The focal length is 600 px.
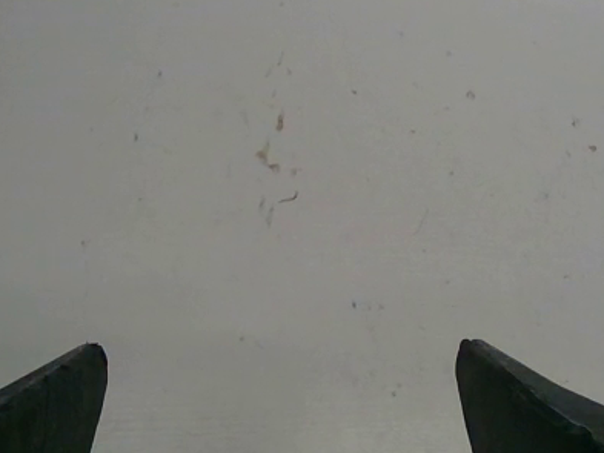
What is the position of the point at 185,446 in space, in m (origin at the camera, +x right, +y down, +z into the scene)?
(-0.068, 0.128, 0.344)

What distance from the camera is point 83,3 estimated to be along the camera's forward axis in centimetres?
49.8

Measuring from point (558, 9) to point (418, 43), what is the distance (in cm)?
15.1

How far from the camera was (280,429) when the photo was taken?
35.4cm

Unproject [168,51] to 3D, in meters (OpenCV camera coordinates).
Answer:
(-0.106, -0.139, 0.484)

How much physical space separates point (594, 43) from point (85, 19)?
1.450 feet

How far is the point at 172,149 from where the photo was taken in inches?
17.32

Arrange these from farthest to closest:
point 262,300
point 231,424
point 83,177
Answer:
point 83,177, point 262,300, point 231,424

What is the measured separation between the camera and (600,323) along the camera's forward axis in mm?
409

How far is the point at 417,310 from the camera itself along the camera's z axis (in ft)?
1.31

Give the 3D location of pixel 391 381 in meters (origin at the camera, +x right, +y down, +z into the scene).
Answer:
(0.056, 0.098, 0.374)

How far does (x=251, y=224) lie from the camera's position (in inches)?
16.44

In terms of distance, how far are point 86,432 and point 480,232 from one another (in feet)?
1.15

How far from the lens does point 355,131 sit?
18.31 inches

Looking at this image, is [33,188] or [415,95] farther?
[415,95]

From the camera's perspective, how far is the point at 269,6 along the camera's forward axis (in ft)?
1.70

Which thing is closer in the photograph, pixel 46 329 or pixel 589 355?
pixel 46 329

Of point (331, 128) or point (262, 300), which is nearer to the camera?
point (262, 300)

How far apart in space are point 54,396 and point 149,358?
10.13 inches

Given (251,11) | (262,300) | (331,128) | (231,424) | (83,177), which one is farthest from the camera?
(251,11)

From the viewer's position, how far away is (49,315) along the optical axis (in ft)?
1.22

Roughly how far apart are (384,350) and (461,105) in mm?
222

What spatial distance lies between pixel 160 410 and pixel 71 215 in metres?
0.15
